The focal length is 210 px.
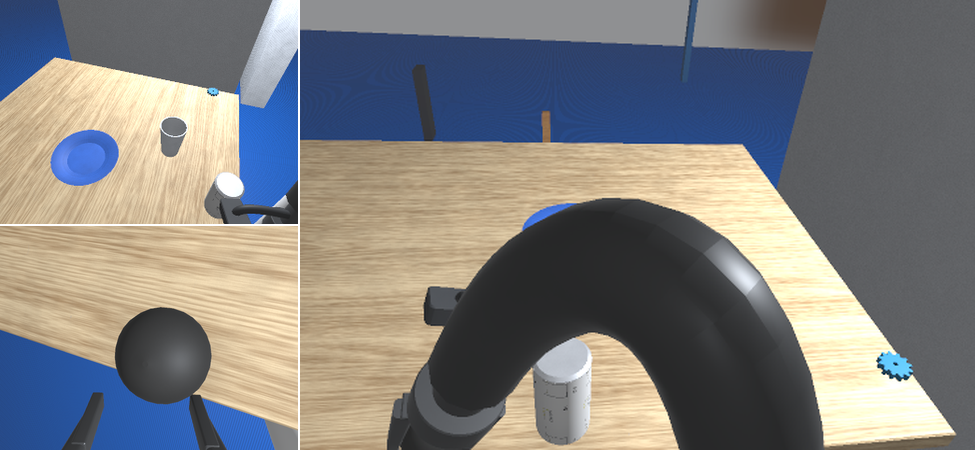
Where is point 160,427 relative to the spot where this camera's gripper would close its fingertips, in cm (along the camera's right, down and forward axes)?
(5.3, 34.2, 77.4)

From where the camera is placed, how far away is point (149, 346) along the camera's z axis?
0.121 meters

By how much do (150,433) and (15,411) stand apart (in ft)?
2.713

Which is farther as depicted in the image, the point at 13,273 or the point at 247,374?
the point at 13,273

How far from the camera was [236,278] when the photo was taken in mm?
162

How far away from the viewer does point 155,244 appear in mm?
181

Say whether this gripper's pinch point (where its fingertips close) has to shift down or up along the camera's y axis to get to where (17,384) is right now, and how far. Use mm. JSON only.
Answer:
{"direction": "down", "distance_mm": 220}

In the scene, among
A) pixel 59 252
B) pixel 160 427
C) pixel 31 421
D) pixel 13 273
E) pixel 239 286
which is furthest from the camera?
pixel 31 421

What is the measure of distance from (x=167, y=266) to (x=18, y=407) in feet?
4.484

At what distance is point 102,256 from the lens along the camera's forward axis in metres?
0.200

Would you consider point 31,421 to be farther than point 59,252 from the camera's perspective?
Yes

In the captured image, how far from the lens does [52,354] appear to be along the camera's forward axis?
110.2 cm

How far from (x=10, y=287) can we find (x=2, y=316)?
0.123 feet

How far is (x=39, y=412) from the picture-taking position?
1169 mm

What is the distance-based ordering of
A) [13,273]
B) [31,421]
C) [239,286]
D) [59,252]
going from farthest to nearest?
[31,421] → [13,273] → [59,252] → [239,286]

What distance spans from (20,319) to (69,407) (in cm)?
96.0

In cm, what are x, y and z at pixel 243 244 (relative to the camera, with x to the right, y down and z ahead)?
(6.9, -6.9, 15.8)

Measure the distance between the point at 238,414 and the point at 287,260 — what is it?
30.74 inches

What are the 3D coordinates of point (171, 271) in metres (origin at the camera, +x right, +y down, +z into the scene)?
(0.019, -0.055, 0.179)

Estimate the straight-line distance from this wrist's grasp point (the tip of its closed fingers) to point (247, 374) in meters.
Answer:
0.080

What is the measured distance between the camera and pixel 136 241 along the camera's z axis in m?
0.187

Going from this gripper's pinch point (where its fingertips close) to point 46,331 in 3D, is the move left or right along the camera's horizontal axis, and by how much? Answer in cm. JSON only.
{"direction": "left", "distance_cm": 10.9}

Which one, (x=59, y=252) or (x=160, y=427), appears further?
(x=160, y=427)

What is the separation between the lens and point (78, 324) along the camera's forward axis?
0.708 ft

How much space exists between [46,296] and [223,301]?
17.7cm

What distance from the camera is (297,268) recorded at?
0.485 ft

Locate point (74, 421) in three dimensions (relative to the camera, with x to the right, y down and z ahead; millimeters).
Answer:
(-377, 422, 1088)
